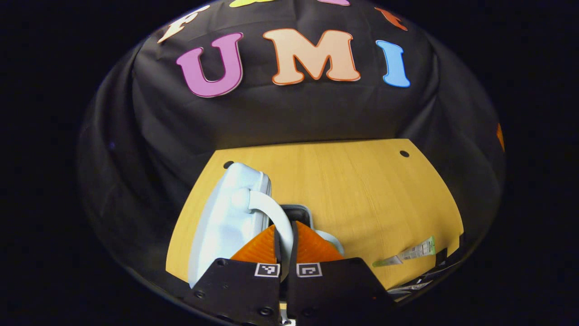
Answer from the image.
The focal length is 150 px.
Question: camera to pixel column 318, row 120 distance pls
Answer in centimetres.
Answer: 55.8

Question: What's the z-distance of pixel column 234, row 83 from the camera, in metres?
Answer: 0.416

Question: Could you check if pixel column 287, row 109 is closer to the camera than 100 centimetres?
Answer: yep

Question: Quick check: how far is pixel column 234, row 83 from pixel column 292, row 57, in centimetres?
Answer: 23.1

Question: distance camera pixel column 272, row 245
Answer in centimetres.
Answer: 9.7

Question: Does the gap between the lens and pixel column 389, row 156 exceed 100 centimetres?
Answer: nope

